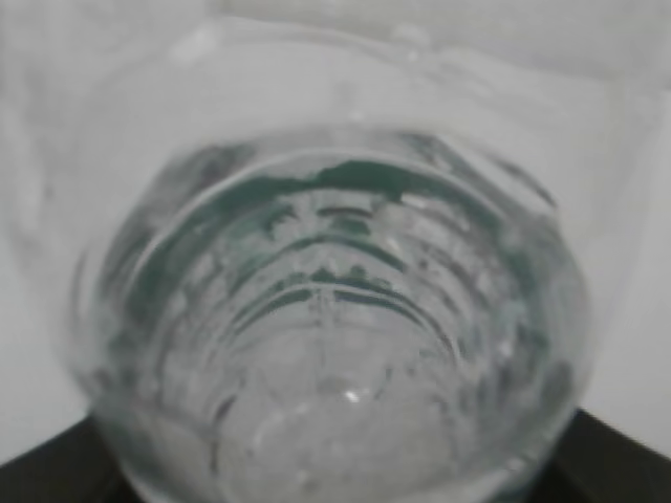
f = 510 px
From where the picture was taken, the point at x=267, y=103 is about 29.8cm away.
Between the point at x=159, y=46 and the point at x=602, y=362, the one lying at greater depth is the point at x=159, y=46.
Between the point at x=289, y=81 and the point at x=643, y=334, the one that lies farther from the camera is the point at x=289, y=81.
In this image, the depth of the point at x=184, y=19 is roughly 35.3cm.
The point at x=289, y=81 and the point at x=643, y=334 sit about 22.8cm from each other.
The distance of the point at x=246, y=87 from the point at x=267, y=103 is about 1.9cm.
